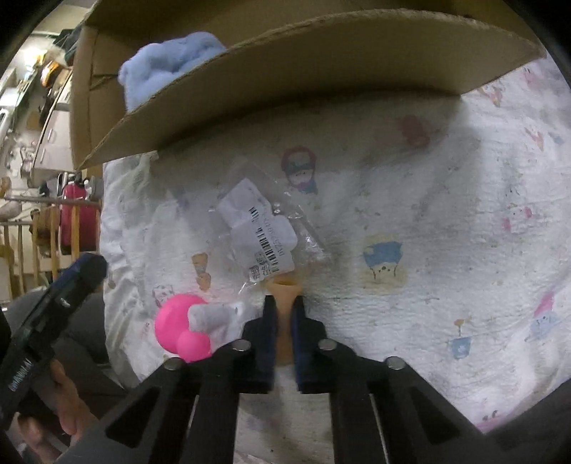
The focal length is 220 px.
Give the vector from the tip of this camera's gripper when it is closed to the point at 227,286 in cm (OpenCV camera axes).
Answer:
(-3.9, -1.1, 1.4)

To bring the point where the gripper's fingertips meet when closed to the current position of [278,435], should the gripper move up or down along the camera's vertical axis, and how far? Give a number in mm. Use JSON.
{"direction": "down", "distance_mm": 83}

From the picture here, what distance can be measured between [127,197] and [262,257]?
186 mm

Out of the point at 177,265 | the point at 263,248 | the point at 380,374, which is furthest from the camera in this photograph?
the point at 177,265

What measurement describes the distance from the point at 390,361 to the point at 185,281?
0.155 meters

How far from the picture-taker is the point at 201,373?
0.067 metres

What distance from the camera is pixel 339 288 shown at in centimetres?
11.0

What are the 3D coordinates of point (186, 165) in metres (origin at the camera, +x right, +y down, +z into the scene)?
(-0.079, -0.067, 0.158)

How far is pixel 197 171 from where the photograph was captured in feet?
0.500

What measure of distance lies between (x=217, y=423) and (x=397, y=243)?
10.2cm

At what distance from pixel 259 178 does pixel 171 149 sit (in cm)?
11.4

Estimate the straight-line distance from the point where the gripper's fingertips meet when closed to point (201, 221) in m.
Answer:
0.087

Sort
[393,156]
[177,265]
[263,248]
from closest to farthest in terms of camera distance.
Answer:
1. [393,156]
2. [263,248]
3. [177,265]

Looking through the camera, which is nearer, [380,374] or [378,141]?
[380,374]

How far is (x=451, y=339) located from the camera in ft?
0.245

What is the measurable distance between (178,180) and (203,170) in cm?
3.2

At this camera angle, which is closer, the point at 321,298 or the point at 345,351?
the point at 345,351

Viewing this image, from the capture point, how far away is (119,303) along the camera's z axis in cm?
23.1

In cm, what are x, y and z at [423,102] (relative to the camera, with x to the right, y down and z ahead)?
(8.0, -8.4, 8.7)

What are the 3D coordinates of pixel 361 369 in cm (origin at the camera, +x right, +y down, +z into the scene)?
(2.7, 4.2, 6.4)

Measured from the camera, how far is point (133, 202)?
0.189 meters

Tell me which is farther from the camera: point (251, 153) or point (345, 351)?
point (251, 153)

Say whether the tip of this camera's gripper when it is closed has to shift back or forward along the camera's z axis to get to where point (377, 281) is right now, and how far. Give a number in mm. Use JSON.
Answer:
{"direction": "back", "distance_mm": 29}

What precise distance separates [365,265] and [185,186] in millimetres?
145

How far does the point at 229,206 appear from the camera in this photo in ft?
0.409

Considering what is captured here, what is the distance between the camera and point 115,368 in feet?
0.700

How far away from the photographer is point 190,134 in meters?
0.152
